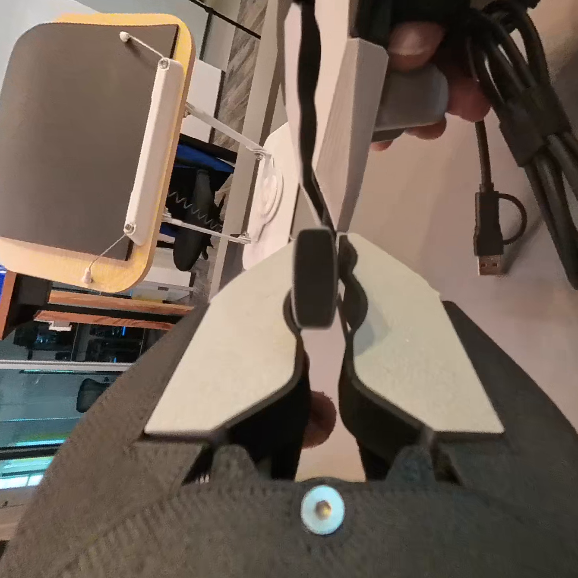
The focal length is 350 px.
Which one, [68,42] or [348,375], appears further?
[68,42]

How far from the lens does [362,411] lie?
7.0 cm

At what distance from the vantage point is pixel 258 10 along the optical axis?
3.664 meters

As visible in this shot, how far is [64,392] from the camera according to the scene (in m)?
5.325

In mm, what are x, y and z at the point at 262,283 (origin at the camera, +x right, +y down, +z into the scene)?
(-7, -2, 101)

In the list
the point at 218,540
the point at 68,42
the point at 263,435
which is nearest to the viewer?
the point at 218,540

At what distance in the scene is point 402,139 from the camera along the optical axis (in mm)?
280

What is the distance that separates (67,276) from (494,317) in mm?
461

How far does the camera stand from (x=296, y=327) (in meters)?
0.086

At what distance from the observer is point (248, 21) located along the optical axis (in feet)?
13.168

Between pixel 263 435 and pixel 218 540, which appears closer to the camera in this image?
pixel 218 540

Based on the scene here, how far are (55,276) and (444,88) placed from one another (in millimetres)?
476

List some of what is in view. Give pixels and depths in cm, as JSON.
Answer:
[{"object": "flat metal connector", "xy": [490, 258], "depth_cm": 18.2}]

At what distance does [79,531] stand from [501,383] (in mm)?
76

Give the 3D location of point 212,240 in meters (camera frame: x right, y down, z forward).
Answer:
(-0.749, -0.518, 3.641)

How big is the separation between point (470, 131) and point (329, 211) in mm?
158

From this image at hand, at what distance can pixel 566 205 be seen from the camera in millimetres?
122

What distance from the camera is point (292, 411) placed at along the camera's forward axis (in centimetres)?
7.3
